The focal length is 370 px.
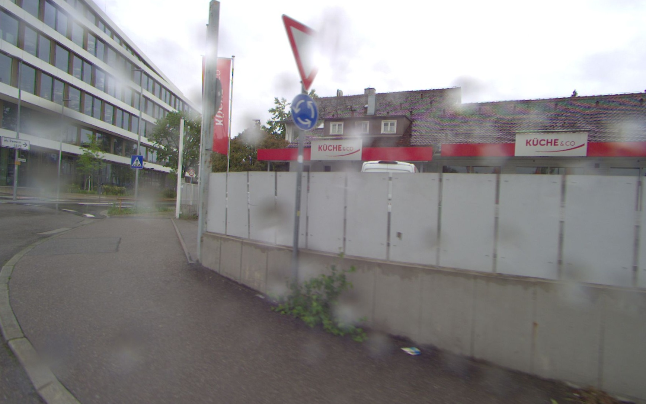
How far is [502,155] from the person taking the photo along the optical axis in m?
17.6

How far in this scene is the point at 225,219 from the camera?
214 inches

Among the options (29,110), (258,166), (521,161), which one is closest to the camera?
(521,161)

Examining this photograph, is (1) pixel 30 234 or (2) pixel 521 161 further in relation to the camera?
(2) pixel 521 161

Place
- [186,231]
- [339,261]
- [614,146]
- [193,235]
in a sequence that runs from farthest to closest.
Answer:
[614,146] > [186,231] > [193,235] > [339,261]

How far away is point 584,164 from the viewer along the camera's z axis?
18110mm

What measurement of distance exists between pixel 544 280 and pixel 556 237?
1.26 ft

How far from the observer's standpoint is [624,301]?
2.97 metres

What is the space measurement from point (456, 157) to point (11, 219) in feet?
61.2

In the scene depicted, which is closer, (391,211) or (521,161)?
(391,211)

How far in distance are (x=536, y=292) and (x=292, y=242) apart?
8.71 ft

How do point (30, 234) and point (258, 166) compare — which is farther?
point (258, 166)

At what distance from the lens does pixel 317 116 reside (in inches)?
175

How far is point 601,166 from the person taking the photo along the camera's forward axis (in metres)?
17.8

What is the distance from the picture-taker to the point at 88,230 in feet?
31.5

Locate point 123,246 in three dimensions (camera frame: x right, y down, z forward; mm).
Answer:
(-3950, 854, 7231)

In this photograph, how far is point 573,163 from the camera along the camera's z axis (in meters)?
18.3

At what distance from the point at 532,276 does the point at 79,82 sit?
60585 mm

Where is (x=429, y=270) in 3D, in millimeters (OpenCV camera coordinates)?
(1060, 654, 3636)

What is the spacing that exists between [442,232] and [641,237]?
153 centimetres

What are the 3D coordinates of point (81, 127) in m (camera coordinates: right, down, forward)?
(-35.52, -10.59, 53.94)

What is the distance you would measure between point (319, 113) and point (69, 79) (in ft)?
186

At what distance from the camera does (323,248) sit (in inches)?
170
